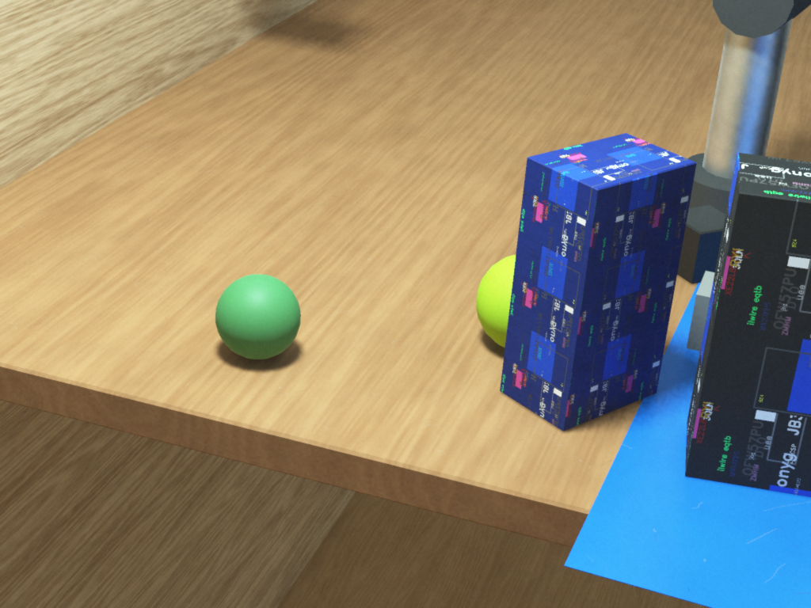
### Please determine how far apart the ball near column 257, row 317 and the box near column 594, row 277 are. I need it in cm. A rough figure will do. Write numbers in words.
Twenty-two centimetres.

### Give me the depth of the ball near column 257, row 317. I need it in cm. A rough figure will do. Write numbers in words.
Ninety-four centimetres.

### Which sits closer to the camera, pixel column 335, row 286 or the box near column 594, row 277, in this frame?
The box near column 594, row 277.

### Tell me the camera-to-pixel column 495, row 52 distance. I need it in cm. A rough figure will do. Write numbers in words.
One hundred sixty-six centimetres.

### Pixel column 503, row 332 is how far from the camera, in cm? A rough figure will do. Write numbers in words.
Ninety-eight centimetres.

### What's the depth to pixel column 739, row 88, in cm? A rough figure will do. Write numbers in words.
One hundred twenty-one centimetres.

